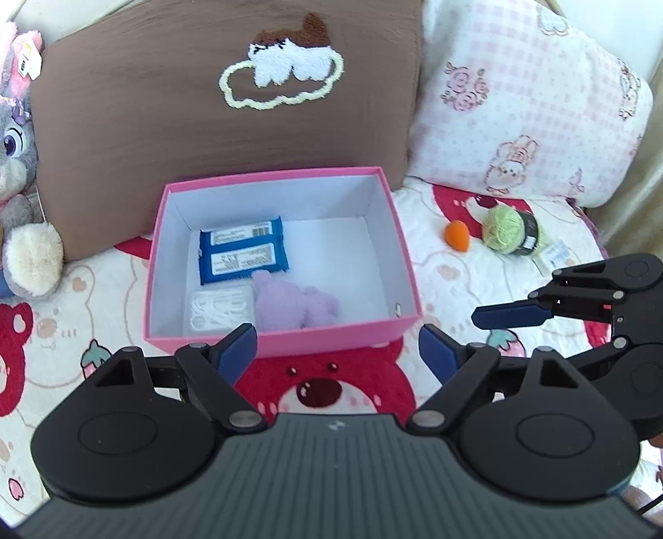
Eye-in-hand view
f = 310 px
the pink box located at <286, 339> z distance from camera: 30.0 cm
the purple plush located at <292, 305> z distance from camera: 37.1 cm
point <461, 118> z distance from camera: 40.9 cm
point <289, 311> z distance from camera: 36.6 cm
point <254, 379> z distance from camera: 35.5 cm
